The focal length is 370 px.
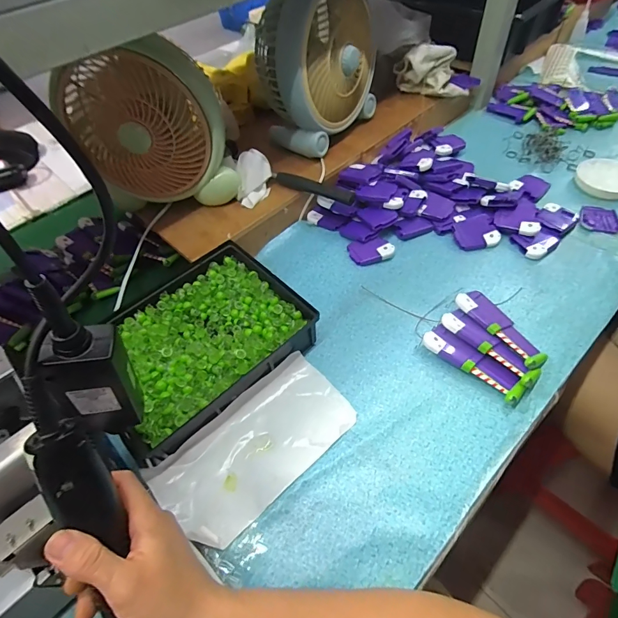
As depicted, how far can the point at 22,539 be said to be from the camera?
0.928 ft

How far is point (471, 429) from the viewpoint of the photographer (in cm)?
40.8

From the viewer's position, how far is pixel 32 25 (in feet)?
0.957

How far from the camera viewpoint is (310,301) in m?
0.531

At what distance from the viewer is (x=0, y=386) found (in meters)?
0.325

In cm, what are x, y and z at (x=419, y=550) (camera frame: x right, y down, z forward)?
(10.3, 22.6, 34.6)

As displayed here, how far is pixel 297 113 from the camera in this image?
57.8 cm

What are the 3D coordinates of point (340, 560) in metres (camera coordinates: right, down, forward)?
(0.030, 0.235, 0.346)

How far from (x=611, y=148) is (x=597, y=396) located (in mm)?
474

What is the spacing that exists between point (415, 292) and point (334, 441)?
240mm

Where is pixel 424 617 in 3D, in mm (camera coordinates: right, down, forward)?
(86, 228, 274)

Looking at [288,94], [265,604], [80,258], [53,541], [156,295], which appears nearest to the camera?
[53,541]

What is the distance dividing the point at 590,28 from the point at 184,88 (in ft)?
4.241

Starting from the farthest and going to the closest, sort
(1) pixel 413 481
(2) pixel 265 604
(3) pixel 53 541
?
(1) pixel 413 481
(2) pixel 265 604
(3) pixel 53 541

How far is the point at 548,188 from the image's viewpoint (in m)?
0.640

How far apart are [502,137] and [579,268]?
362mm

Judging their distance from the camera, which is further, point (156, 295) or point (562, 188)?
point (562, 188)

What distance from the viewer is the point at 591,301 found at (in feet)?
1.638

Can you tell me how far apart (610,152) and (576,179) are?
12.6cm

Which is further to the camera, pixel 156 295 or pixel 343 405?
pixel 156 295

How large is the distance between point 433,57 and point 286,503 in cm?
81.9

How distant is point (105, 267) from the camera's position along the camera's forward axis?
57.8 cm

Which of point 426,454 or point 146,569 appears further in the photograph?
point 426,454
